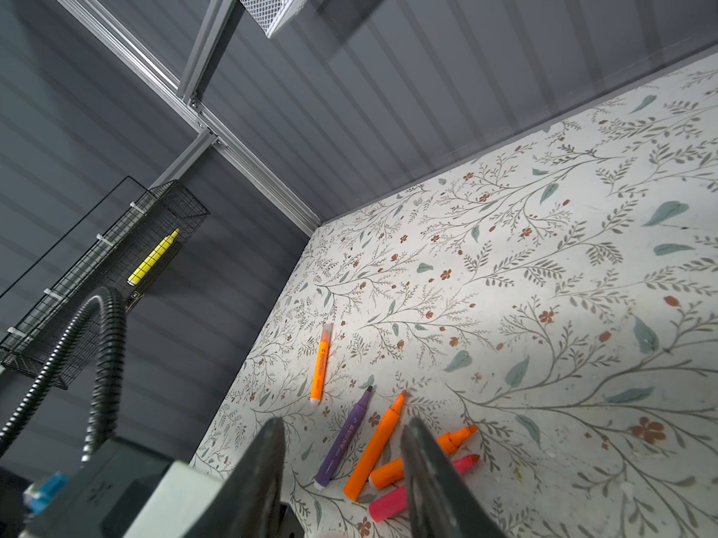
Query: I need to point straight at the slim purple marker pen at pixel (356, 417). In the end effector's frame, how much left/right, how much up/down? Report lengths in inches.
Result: right 0.7; down 9.5
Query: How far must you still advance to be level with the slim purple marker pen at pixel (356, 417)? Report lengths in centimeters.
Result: 19.1
